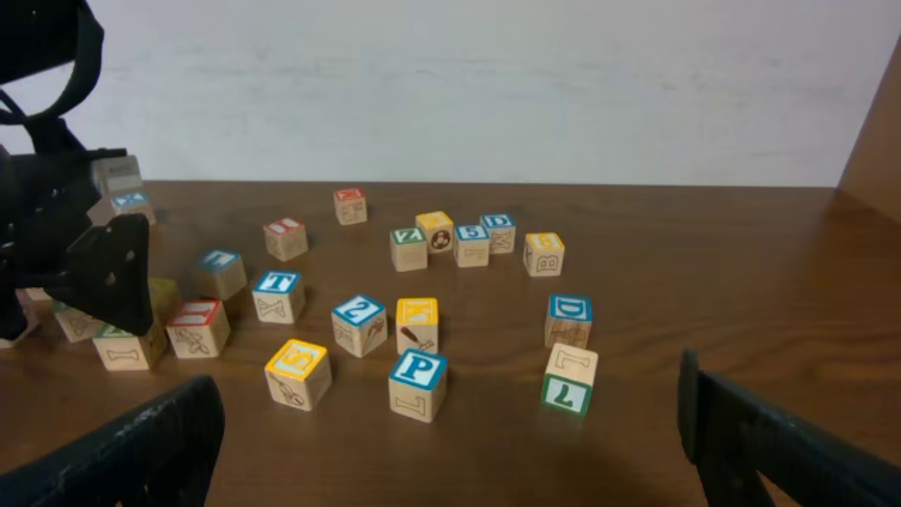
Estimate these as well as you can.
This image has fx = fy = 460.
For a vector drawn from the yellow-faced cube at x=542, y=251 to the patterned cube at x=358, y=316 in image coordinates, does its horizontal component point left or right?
left
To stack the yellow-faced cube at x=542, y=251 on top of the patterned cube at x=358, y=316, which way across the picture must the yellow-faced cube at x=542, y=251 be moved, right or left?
left
